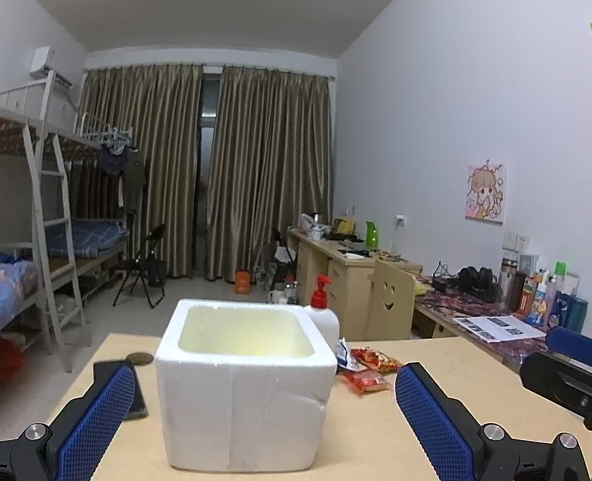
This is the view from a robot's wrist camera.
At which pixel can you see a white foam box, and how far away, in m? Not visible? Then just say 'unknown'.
(245, 390), 0.26 m
